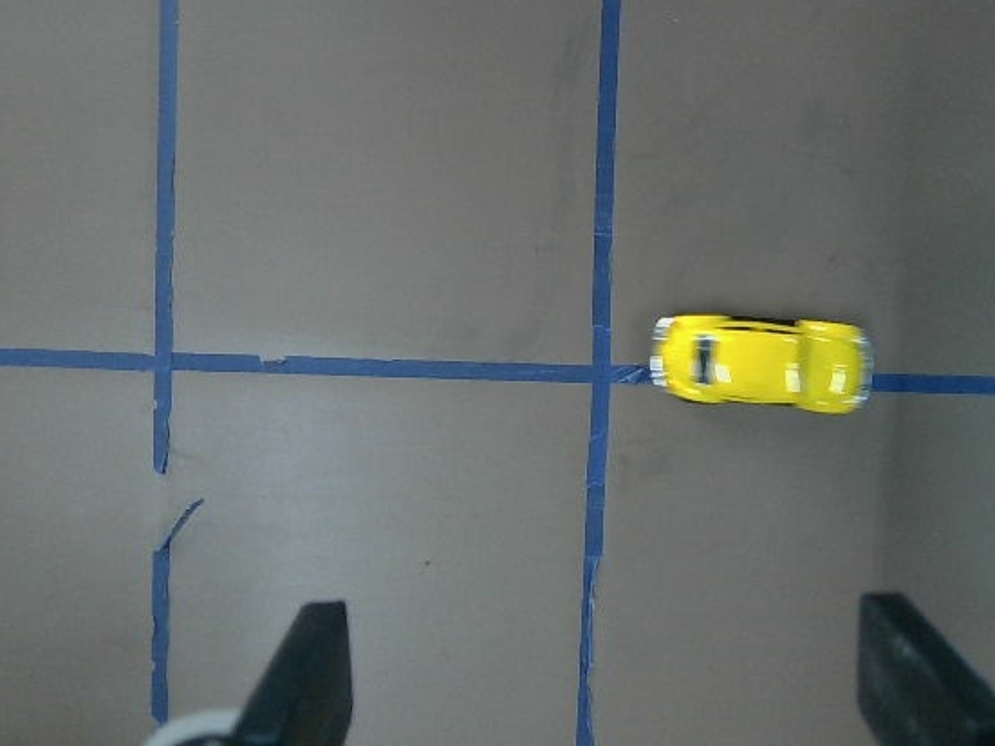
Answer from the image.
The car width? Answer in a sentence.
It's about 4.3 centimeters across.
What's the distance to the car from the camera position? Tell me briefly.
42.9 centimeters.
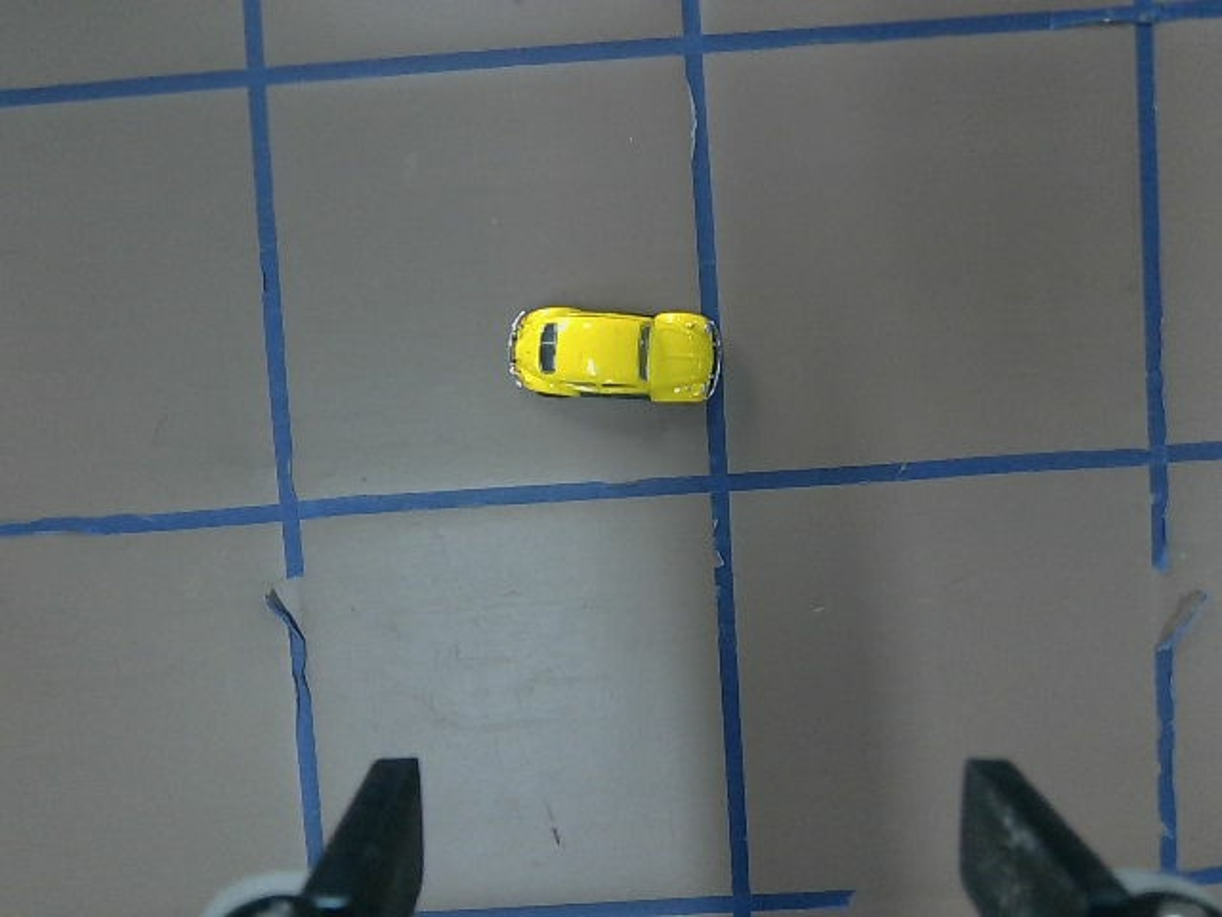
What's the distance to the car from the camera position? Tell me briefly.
45.4 centimeters.
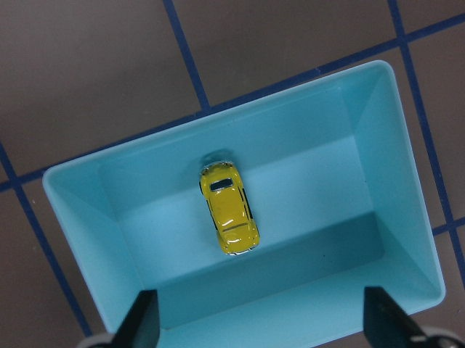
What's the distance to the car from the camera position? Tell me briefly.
36.8 centimeters.
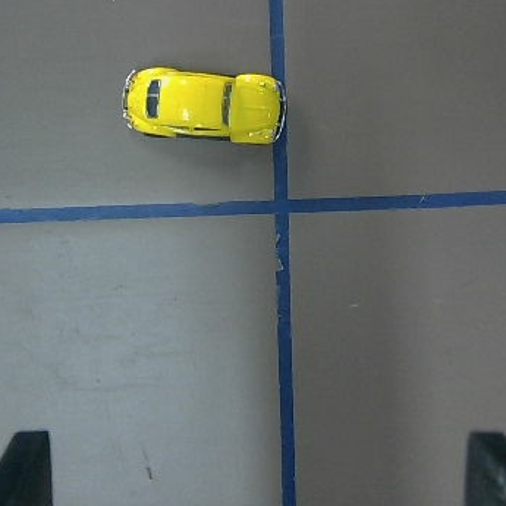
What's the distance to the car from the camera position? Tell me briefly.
45.2 centimeters.
